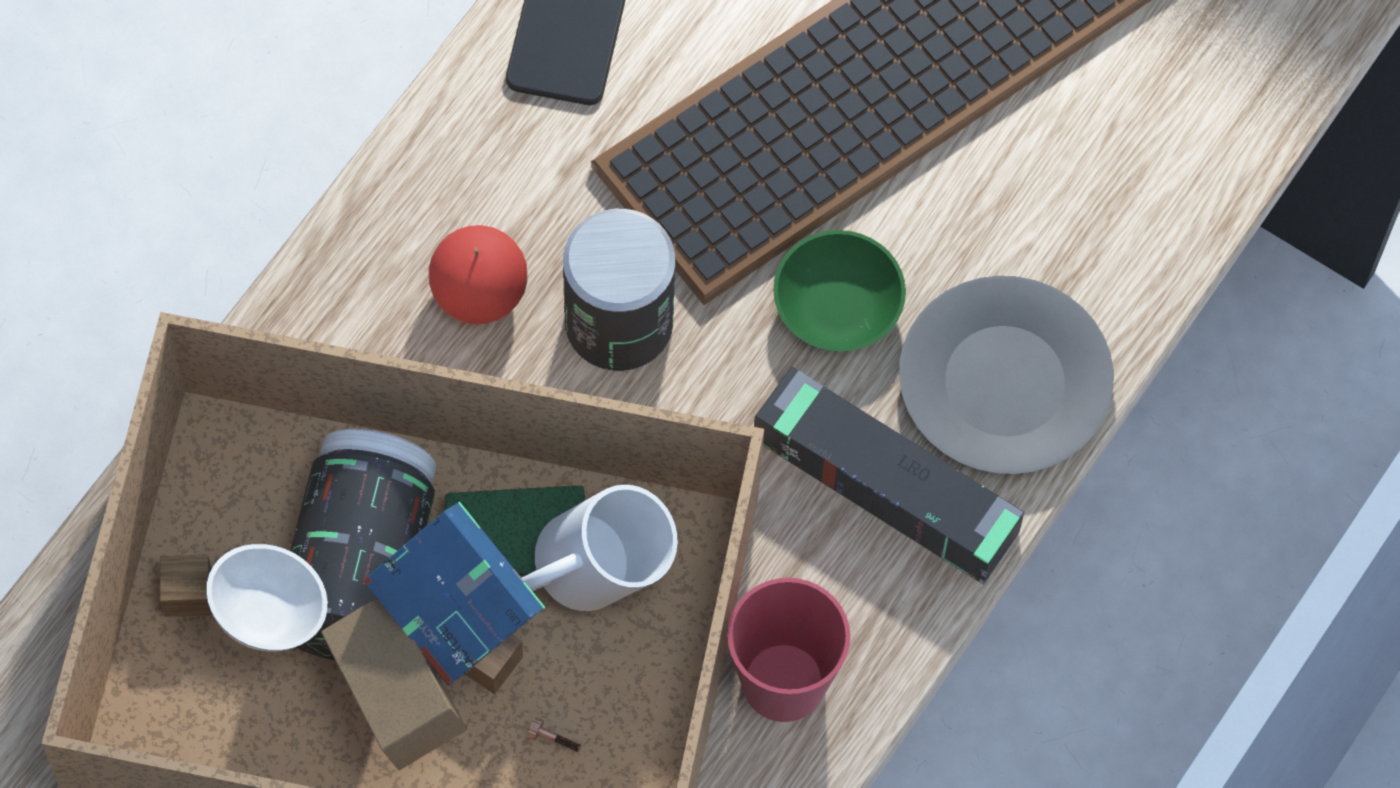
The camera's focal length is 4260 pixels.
Operator: distance the spot at 802,413 and the cup at 787,646
(a) 0.16m (b) 0.22m (c) 0.32m
Robot: a
Operator: Depth reading at the box at 453,593?
(a) 3.78m (b) 5.35m (c) 2.67m (d) 7.58m
Robot: c
Operator: How far from the camera would you say the cup at 787,646 is?
(a) 2.81m (b) 5.57m
Robot: a
Operator: How far away from the viewer does the spot at 674,703 sit?
(a) 2.79m (b) 0.68m (c) 1.75m (d) 1.09m
Robot: a
